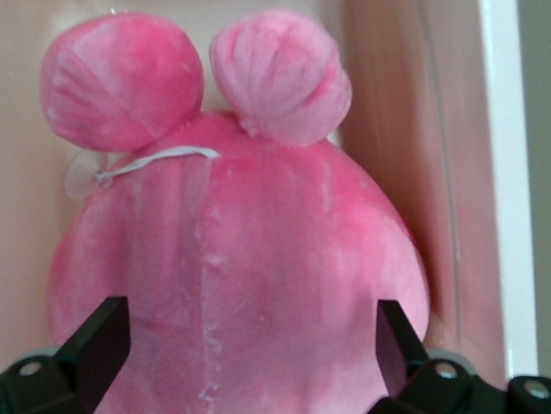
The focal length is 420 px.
Q1. Which way, up or down in the wrist camera picture, should the jaws move so they point straight at the toy near [252, 246]?
A1. up

Q2. Sideways, where's the toy near [252, 246] compared to the fingertips in cm?
A2. left by 0.2

